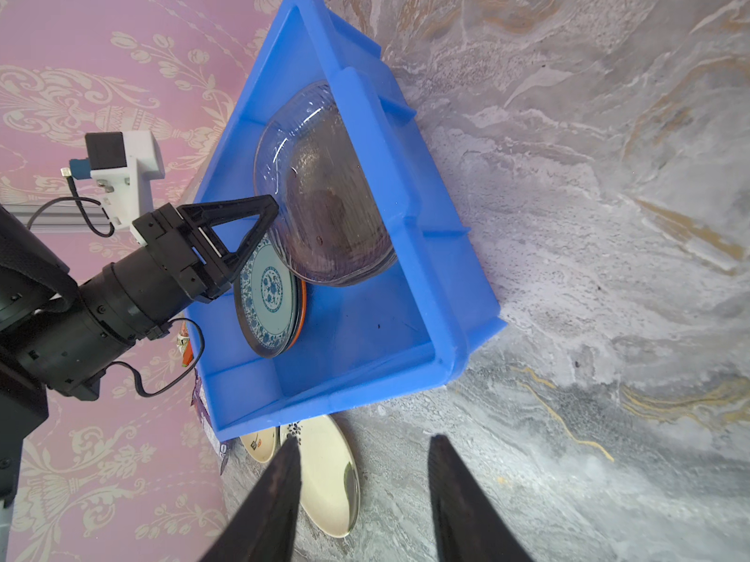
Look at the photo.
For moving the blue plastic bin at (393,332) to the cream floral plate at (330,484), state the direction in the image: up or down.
Down
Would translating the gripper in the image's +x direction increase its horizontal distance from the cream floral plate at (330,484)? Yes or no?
Yes
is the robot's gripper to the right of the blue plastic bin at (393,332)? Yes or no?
No
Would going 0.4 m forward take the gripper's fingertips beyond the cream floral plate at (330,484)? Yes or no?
Yes
